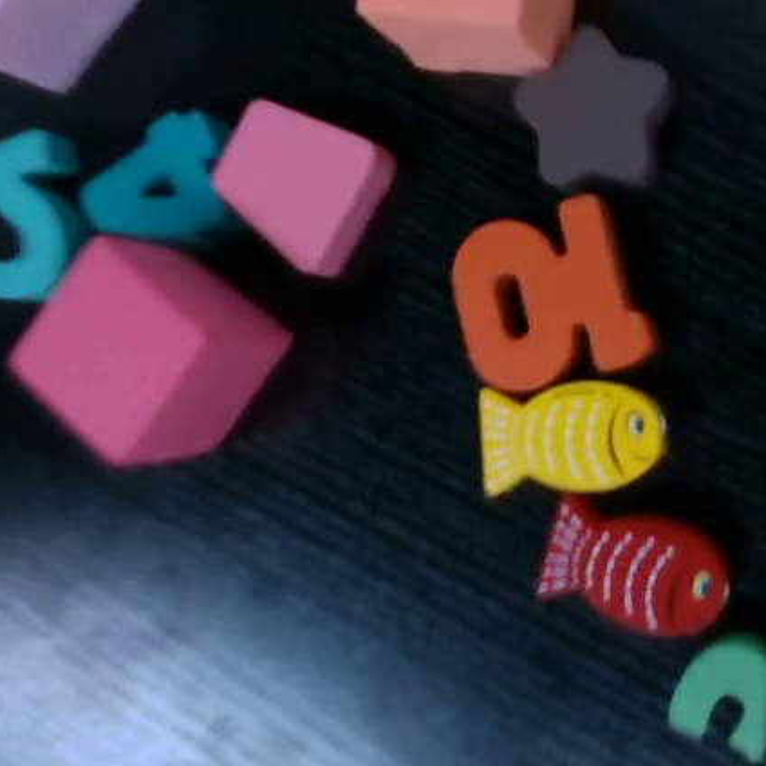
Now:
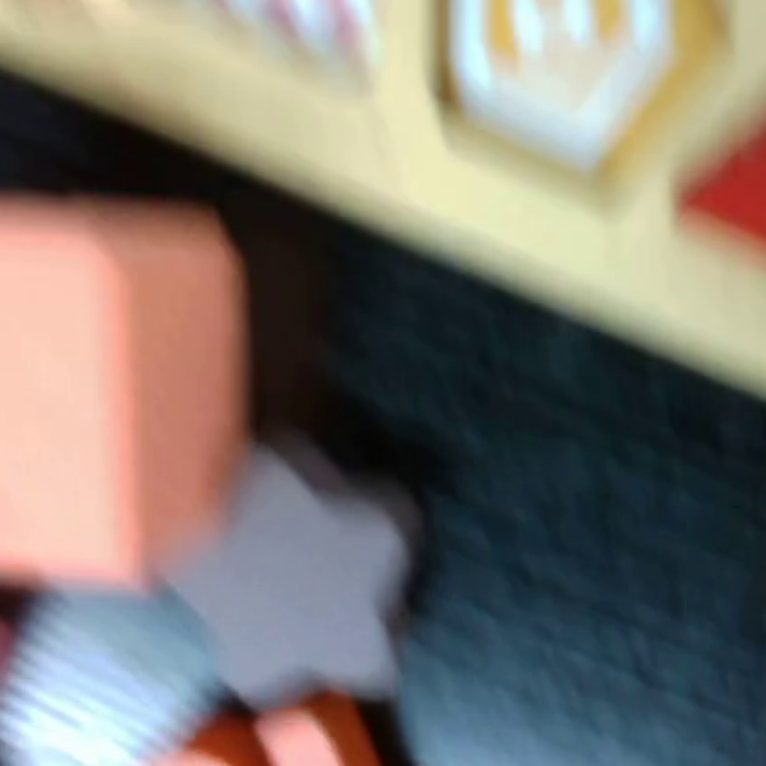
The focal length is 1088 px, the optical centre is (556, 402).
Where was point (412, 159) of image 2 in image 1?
out of view
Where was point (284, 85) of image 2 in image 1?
out of view
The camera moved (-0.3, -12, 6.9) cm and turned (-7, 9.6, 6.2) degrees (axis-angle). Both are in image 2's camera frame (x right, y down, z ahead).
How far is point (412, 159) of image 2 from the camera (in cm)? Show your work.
Same point in image 1: out of view, so can't triangulate
Estimated depth ≈ 15.7 cm
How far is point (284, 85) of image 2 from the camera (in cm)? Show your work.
Same point in image 1: out of view, so can't triangulate
Estimated depth ≈ 15.7 cm
